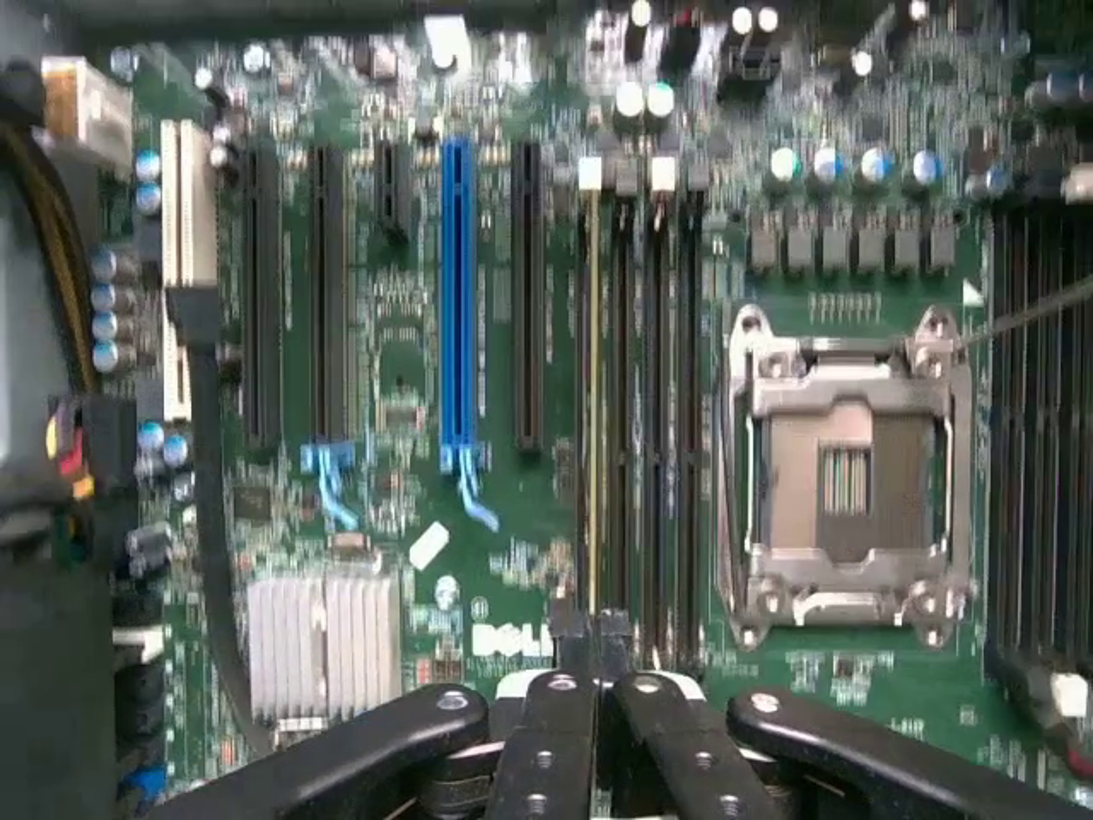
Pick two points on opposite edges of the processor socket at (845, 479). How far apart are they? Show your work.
Actual span ≈ 8.5 cm
Endpoints: (845, 340), (845, 624)
Apparent span = 624 − 340 = 284 px
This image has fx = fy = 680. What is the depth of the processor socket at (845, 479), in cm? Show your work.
Depth = focal length × actual span / apparent span = 680 × 8.5 / 284 = 20.4 cm
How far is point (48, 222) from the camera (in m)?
0.19
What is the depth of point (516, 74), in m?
0.20
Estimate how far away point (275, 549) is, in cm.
21.0
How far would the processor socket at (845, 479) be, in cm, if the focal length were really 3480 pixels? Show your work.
Depth = focal length × actual span / apparent span = 3480 × 8.5 / 284 = 104.2 cm
